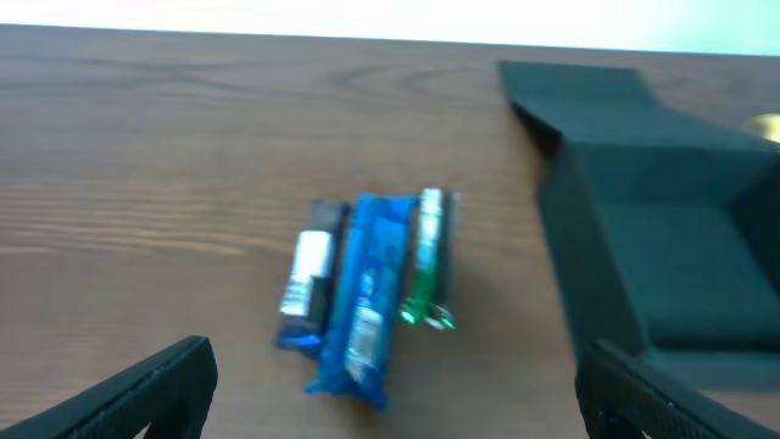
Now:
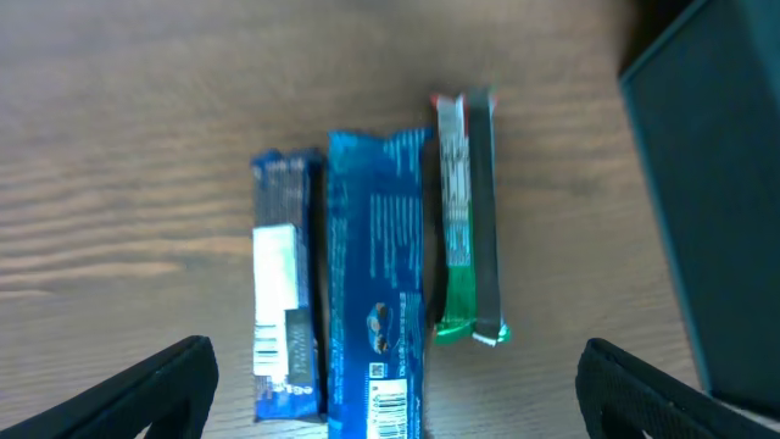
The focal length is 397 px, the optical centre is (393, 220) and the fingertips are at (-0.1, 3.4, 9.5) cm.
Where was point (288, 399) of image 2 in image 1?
[300, 330]
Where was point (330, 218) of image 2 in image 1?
[351, 230]
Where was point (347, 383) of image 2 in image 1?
[343, 309]
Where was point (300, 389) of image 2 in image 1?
[310, 323]
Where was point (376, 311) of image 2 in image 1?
[368, 272]
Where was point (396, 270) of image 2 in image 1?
[385, 254]
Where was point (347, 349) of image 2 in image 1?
[347, 291]
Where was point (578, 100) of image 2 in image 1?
[509, 205]
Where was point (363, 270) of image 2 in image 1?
[365, 252]
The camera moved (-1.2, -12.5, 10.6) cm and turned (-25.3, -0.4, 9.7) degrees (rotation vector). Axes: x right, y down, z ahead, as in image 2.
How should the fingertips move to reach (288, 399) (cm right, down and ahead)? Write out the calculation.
Match in image 1: (300, 330)
Lens distortion: small
Without the rotation = (300, 330) rotated by (25.3, 0.4, -9.7) degrees = (310, 166)
Parallax in y = 166 - 399 = -233 px
Pixels from centre = 166 - 220 = -54 px
Depth = (focal length * move down - pixels from centre * move ahead) / parallax = (397 * (-12.5) - (-54) * 10.6) / (-233) = (-4962.5 - (-572.4)) / (-233) = -4390.1 / (-233) = 18.8 cm
Right of the camera = (x - centre x) * depth / focal length = (288 - 393) * 18.8 / 397 = -5.0 cm
Down from the camera = (y - centre y) * depth / focal length = (399 - 220) * 18.8 / 397 = 8.5 cm
Offset = (right, down, depth) - fingertips = (-5.0, 8.5, 18.8) - (-0.1, 3.4, 9.5) = (-4.9, 5.1, 9.3) cm
Would the fingertips close on that exact spot? no
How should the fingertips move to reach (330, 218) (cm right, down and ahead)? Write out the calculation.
Match in image 1: (351, 230)
Lens distortion: small
Without the rotation = (351, 230) rotated by (25.3, 0.4, -9.7) degrees = (337, 53)
Parallax in y = 53 - 218 = -165 px
Pixels from centre = 53 - 220 = -167 px
Depth = (focal length * move down - pixels from centre * move ahead) / parallax = (397 * (-12.5) - (-167) * 10.6) / (-165) = (-4962.5 - (-1770.2)) / (-165) = -3192.3 / (-165) = 19.3 cm
Right of the camera = (x - centre x) * depth / focal length = (330 - 393) * 19.3 / 397 = -3.1 cm
Down from the camera = (y - centre y) * depth / focal length = (218 - 220) * 19.3 / 397 = -0.1 cm
Offset = (right, down, depth) - fingertips = (-3.1, -0.1, 19.3) - (-0.1, 3.4, 9.5) = (-3.0, -3.5, 9.8) cm
Would the fingertips close on that exact spot? no
